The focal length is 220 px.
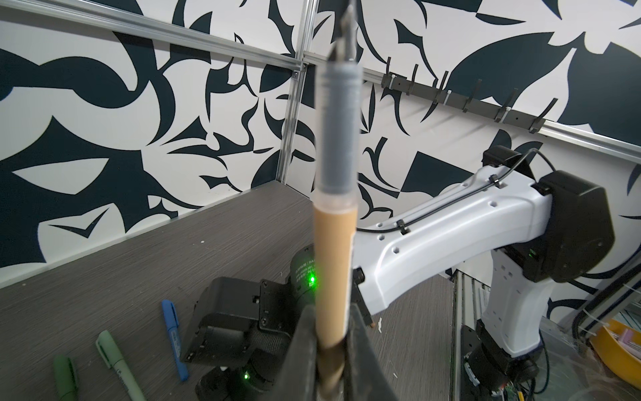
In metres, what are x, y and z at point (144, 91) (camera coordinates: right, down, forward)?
(-0.381, -0.193, 0.461)

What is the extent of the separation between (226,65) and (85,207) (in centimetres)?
42.7

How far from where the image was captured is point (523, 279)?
0.279m

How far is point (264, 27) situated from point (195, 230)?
555mm

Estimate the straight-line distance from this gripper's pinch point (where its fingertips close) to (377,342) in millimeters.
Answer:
446

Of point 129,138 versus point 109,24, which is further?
point 129,138

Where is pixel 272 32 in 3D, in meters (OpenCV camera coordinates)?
(-0.166, -0.441, 0.663)

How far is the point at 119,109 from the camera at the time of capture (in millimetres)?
439

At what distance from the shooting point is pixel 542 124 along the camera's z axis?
0.518 m

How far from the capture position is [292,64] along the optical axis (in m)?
0.750

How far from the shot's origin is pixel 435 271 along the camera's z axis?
212 millimetres

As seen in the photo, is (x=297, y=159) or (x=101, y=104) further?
(x=297, y=159)

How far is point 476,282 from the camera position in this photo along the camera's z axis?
0.697m

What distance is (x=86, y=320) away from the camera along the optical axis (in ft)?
1.181

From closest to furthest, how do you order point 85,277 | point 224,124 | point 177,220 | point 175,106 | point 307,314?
point 307,314
point 85,277
point 175,106
point 177,220
point 224,124

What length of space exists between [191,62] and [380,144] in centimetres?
55.2

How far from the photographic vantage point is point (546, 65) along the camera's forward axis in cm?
50.6

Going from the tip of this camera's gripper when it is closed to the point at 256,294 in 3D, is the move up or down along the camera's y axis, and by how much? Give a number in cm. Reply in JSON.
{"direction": "down", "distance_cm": 3.9}

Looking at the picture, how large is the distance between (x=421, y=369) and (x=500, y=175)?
0.401 meters

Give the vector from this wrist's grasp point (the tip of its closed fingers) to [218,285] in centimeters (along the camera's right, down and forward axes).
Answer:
(-9.5, 2.5, 10.0)

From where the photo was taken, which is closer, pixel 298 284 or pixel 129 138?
pixel 298 284

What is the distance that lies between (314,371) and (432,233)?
16.2cm

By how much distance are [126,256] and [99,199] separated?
0.122 meters

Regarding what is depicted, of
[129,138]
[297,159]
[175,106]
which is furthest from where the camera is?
[297,159]

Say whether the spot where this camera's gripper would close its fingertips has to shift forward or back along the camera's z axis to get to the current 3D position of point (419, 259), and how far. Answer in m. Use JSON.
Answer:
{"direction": "forward", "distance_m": 0.106}

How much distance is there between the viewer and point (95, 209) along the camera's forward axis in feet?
1.530

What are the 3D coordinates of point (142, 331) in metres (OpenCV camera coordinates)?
(-0.307, 0.215, 0.367)
